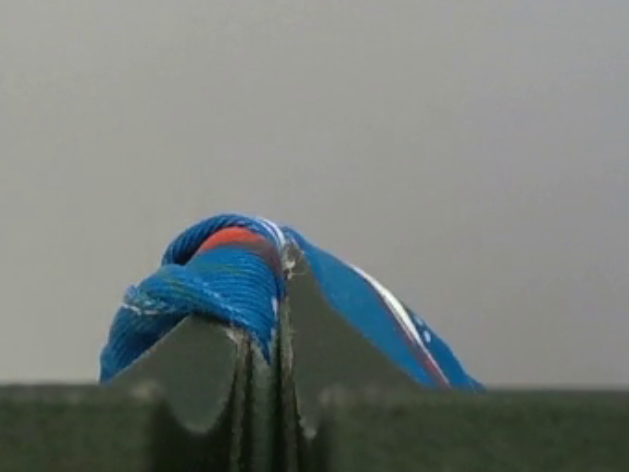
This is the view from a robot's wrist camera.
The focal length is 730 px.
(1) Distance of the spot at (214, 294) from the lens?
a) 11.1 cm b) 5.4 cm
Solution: a
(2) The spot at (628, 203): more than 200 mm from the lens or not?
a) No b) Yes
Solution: b
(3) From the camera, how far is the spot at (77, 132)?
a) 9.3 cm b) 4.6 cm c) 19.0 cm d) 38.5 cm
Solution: d
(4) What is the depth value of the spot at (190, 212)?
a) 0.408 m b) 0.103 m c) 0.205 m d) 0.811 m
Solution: a
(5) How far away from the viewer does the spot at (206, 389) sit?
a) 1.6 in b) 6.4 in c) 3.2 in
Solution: c
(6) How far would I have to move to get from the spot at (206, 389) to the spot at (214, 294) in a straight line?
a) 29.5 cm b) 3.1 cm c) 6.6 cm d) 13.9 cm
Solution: b
